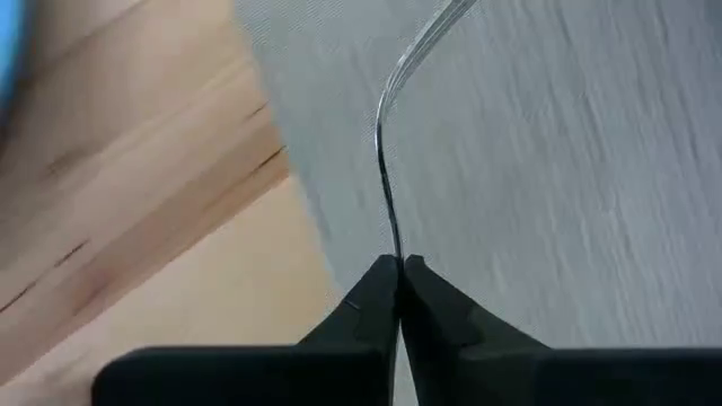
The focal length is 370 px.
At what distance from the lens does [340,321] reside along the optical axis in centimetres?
6.6

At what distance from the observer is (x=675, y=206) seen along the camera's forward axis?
0.183 metres

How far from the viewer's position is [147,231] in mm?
153

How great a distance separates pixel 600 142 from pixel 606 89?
0.085ft

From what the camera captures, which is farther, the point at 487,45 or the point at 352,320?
the point at 487,45

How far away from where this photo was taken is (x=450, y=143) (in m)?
0.168

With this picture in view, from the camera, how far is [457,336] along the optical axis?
0.061m

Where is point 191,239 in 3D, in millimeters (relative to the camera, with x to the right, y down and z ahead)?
(-74, 14, 155)

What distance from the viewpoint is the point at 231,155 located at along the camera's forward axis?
156mm

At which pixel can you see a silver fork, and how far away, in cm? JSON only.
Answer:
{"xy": [420, 49], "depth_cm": 16.5}

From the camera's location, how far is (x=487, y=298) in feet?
0.563

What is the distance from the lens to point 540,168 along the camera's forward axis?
0.173 metres

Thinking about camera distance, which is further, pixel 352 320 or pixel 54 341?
pixel 54 341

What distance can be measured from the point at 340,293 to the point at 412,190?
0.186 ft

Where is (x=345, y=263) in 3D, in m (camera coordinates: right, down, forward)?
(-0.008, 0.025, 0.163)

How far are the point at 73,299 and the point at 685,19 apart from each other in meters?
0.311

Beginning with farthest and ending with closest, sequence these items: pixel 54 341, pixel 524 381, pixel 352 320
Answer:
pixel 54 341, pixel 352 320, pixel 524 381

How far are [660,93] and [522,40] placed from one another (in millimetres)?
77
